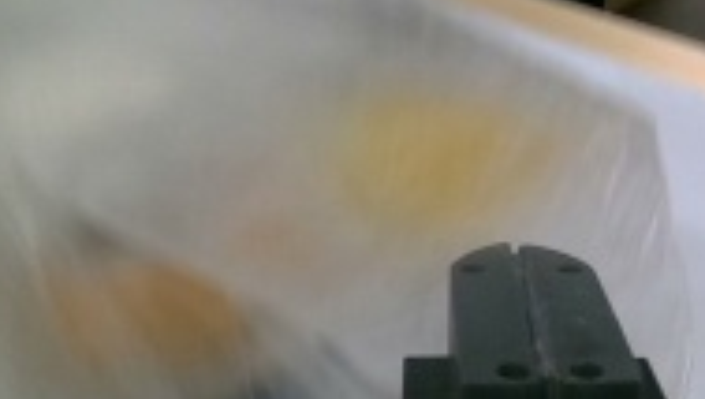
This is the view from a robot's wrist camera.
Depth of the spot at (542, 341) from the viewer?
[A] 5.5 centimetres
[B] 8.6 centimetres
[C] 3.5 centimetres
B
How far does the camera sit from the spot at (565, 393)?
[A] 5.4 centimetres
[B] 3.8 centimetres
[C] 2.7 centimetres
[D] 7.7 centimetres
D
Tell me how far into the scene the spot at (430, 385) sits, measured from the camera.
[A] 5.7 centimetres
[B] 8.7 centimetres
B
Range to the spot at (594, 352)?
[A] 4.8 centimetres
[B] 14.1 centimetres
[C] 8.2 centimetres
C
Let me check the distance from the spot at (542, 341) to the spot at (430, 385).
1.3 centimetres
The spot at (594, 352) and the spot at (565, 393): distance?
0.8 centimetres
